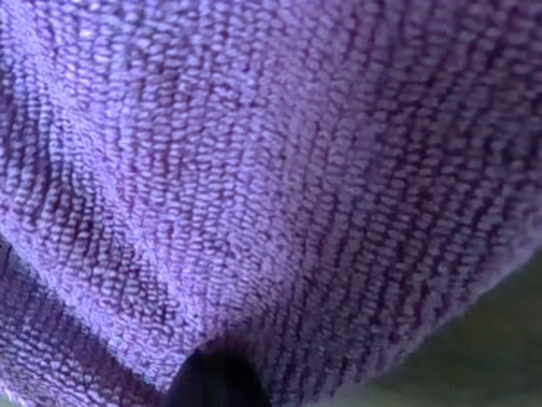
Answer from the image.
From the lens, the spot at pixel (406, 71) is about 6.3 centimeters away.
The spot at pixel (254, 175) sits 7.5 centimeters from the camera.
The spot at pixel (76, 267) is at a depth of 8.8 centimeters.
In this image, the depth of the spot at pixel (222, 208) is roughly 7.9 centimeters.
